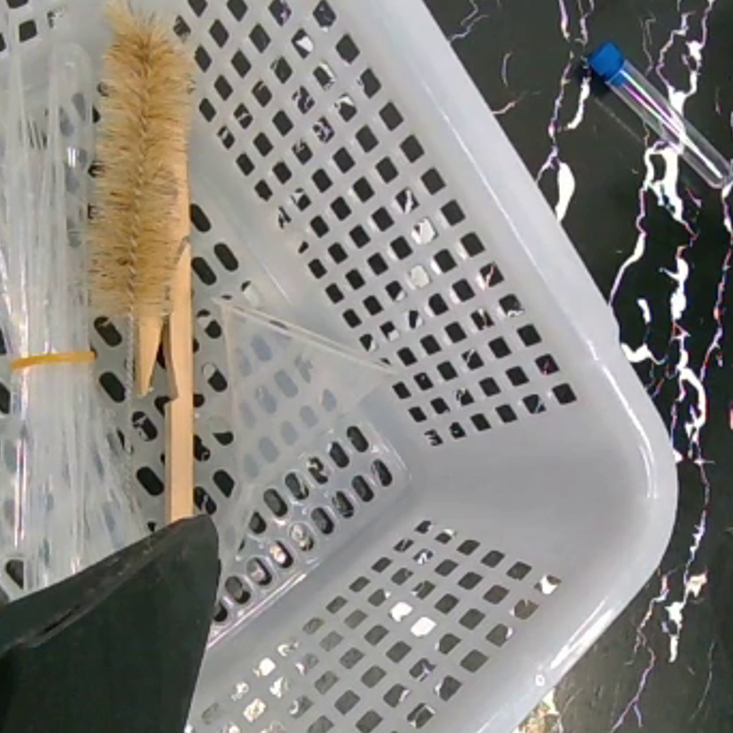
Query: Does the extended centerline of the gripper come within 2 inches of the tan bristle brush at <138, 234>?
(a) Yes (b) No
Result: (b) No
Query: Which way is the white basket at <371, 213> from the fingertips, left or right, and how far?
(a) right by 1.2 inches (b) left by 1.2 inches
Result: (b) left by 1.2 inches
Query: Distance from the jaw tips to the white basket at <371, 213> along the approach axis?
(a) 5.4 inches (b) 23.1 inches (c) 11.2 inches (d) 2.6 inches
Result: (a) 5.4 inches
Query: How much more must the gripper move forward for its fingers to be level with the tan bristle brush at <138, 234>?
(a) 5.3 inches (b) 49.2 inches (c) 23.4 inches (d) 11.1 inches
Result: (a) 5.3 inches
